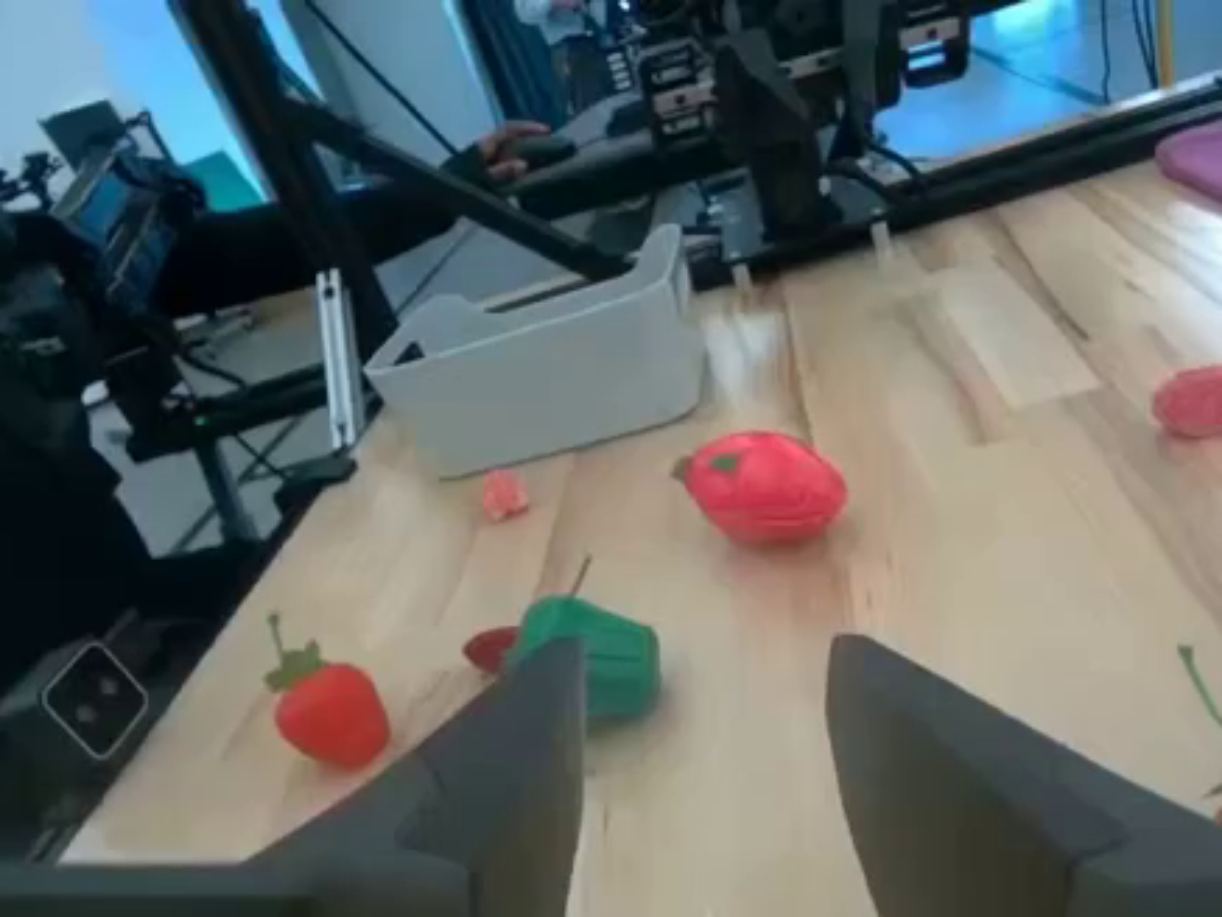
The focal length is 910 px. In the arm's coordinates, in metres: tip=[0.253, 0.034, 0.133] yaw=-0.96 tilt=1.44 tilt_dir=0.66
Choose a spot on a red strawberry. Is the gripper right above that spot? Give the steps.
Red strawberry: pixel (334, 722)
Going straight down, the gripper lands: below the image
Gap right in the image ≈ -0.180 m
Gap up in the image ≈ 0.182 m
Image right, in the arm's axes = (cos(yaw), sin(yaw)) = (cos(-0.96), sin(-0.96)) = (0.574, -0.819)
Image up, in the arm's axes = (-sin(yaw), cos(yaw)) = (0.819, 0.574)
Move = gap right × image right + gap up × image up = -0.180 × (0.574, -0.819) + 0.182 × (0.819, 0.574) = (0.046, 0.252) m
New position = tip + move = (0.253, 0.034) + (0.046, 0.252) = (0.299, 0.286) m
Distance to move = √(0.046² + 0.252²) = 0.256 m
Lined up (within 0.02 m)? 0.256 ≥ 0.02, so no
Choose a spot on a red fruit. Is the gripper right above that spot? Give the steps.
Red fruit: pixel (767, 490)
Going straight down, the gripper lands: below the image
Gap right in the image ≈ 0.006 m
Gap up in the image ≈ 0.240 m
Image right, in the arm's axes = (cos(yaw), sin(yaw)) = (cos(-0.96), sin(-0.96)) = (0.574, -0.819)
Image up, in the arm's axes = (-sin(yaw), cos(yaw)) = (0.819, 0.574)
Move = gap right × image right + gap up × image up = 0.006 × (0.574, -0.819) + 0.240 × (0.819, 0.574) = (0.200, 0.133) m
New position = tip + move = (0.253, 0.034) + (0.200, 0.133) = (0.453, 0.167) m
Distance to move = √(0.200² + 0.133²) = 0.240 m
Lined up (within 0.02 m)? 0.240 ≥ 0.02, so no
